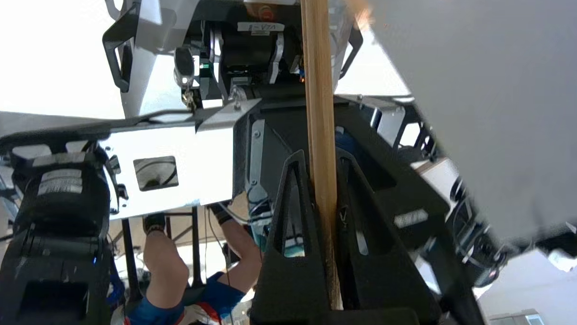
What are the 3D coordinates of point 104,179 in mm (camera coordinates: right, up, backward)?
(-229, -22, -383)

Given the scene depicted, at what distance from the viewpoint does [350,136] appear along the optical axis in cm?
44.5

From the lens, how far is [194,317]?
139.1cm

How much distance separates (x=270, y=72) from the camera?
77.2 centimetres

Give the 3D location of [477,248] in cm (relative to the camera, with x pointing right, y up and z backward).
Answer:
(35.8, -16.4, -57.9)

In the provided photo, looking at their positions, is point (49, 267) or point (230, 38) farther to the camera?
point (230, 38)

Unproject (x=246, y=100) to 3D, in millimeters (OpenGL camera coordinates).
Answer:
(-70, 101, -507)

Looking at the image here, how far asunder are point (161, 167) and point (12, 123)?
869 millimetres

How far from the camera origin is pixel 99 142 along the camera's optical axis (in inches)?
14.75

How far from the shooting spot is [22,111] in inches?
36.66

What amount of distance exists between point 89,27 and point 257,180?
0.65 m

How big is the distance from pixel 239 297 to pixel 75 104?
105.8 centimetres

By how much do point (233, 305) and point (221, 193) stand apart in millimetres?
1183

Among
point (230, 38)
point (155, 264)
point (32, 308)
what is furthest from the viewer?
point (155, 264)

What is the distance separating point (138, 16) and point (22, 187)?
34.4 cm

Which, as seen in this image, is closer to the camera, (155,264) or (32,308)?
(32,308)

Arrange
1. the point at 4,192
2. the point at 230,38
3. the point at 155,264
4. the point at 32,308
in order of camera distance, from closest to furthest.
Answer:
the point at 32,308
the point at 4,192
the point at 230,38
the point at 155,264

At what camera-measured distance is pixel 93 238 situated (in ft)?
1.05

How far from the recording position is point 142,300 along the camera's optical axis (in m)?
1.18

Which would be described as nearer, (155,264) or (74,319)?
(74,319)

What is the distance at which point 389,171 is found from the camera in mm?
388

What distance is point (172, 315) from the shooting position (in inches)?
47.70

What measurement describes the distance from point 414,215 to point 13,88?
3.541ft
